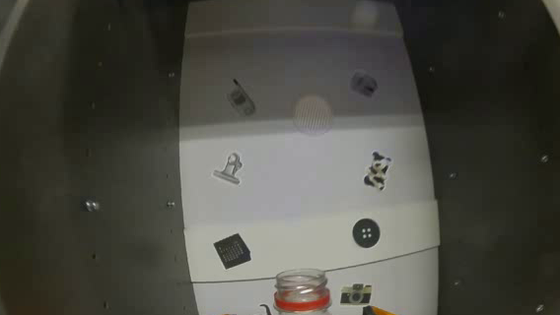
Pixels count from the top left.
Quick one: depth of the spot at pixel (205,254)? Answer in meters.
~0.369m

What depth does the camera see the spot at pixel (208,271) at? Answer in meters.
~0.364m

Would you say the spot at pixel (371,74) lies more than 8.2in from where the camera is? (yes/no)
Yes

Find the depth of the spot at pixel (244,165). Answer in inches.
~16.0in

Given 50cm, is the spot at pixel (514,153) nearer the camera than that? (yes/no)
Yes

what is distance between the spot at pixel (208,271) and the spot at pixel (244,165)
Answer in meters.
~0.162m

